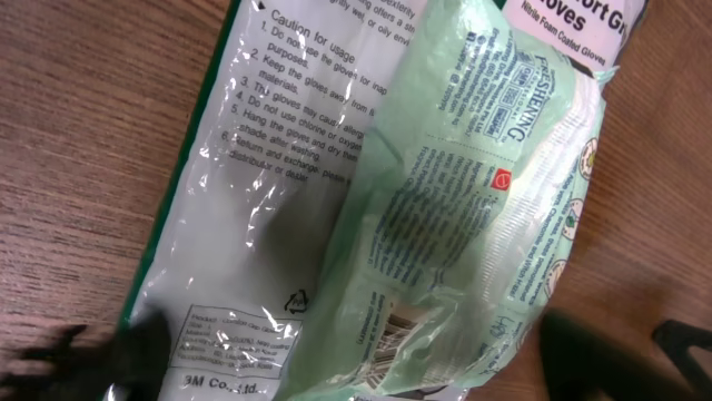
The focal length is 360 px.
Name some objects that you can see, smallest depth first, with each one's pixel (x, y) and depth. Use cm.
- green wet wipes pack: [456, 221], 9.2 cm
- plastic glove package: [594, 33], 12.6 cm

